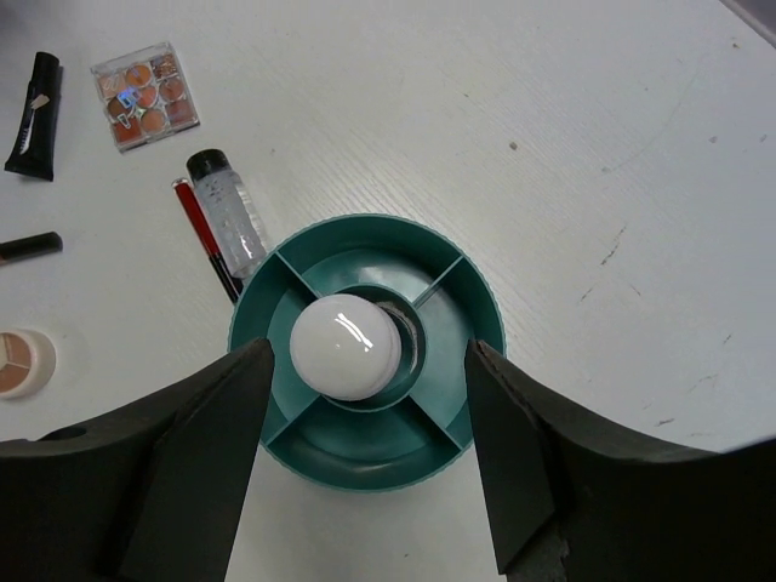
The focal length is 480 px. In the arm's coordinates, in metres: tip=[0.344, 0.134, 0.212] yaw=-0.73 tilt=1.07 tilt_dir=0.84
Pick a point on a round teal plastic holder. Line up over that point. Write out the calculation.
Round teal plastic holder: pixel (386, 441)
Going straight down, the gripper lands at: (369, 353)
Gap right in the image ≈ 0.007 m
Gap up in the image ≈ -0.048 m
Image right, in the arm's axes = (cos(yaw), sin(yaw)) = (cos(-0.73), sin(-0.73)) = (0.745, -0.667)
Image up, in the arm's axes = (-sin(yaw), cos(yaw)) = (0.667, 0.745)
Move = gap right × image right + gap up × image up = 0.007 × (0.745, -0.667) + (-0.048) × (0.667, 0.745) = (-0.027, -0.040) m
New position = tip + move = (0.344, 0.134) + (-0.027, -0.040) = (0.317, 0.094) m
Distance to move = √((-0.027)² + (-0.040)²) = 0.048 m
Lined up before the move (within 0.02 m)? 0.048 ≥ 0.02, so no
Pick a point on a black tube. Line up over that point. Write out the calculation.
Black tube: pixel (30, 158)
Going straight down, the gripper lands at: (369, 353)
Gap right in the image ≈ -0.261 m
Gap up in the image ≈ 0.152 m
Image right, in the arm's axes = (cos(yaw), sin(yaw)) = (cos(-0.73), sin(-0.73)) = (0.745, -0.667)
Image up, in the arm's axes = (-sin(yaw), cos(yaw)) = (0.667, 0.745)
Move = gap right × image right + gap up × image up = -0.261 × (0.745, -0.667) + 0.152 × (0.667, 0.745) = (-0.093, 0.287) m
New position = tip + move = (0.344, 0.134) + (-0.093, 0.287) = (0.251, 0.421) m
Distance to move = √((-0.093)² + 0.287²) = 0.302 m
Lined up before the move (within 0.02 m)? 0.302 ≥ 0.02, so no
